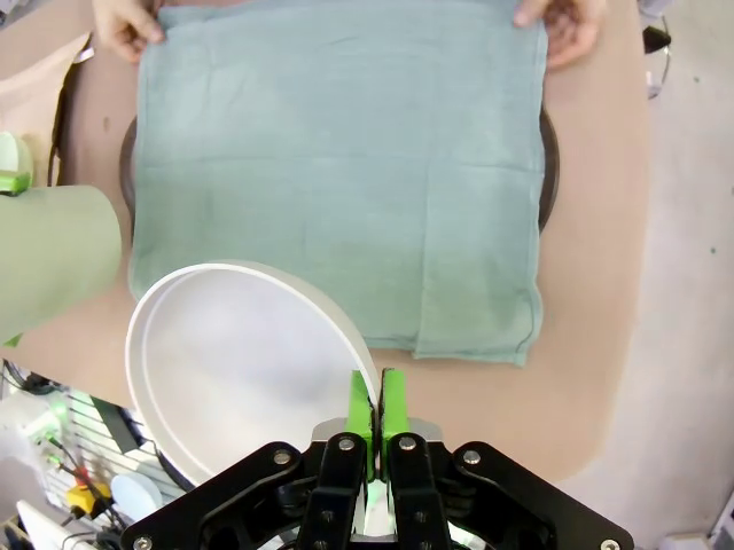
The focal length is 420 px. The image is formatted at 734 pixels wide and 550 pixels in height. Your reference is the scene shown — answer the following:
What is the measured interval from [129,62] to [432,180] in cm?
38.2

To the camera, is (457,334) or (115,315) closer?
(457,334)

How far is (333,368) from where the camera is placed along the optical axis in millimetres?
177

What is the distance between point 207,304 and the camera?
174 millimetres

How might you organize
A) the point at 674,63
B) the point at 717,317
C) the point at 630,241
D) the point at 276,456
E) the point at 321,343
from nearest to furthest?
1. the point at 276,456
2. the point at 321,343
3. the point at 630,241
4. the point at 674,63
5. the point at 717,317

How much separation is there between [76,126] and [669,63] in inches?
63.83

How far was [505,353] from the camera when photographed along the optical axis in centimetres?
36.5

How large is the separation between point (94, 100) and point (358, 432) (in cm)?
51.9

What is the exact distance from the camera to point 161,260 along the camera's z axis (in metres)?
0.41

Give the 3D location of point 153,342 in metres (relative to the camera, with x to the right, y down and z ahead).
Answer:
(-0.103, 0.027, 0.175)

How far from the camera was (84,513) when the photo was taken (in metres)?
0.61

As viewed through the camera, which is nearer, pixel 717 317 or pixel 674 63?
pixel 674 63

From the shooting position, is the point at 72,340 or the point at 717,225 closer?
the point at 72,340

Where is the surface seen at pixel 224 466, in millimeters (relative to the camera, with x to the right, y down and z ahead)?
(-76, 94, 190)

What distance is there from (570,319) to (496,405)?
10.9 centimetres

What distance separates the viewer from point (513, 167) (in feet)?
1.11

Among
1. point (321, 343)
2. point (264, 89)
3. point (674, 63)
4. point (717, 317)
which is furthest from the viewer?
point (717, 317)

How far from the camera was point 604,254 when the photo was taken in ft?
1.12

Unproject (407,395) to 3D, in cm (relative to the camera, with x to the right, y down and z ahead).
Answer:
(3.4, 10.9, 39.2)

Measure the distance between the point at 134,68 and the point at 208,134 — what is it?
0.15 metres

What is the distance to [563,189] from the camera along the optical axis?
33.9 centimetres

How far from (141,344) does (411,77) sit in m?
0.31

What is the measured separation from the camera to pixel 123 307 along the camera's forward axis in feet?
1.43
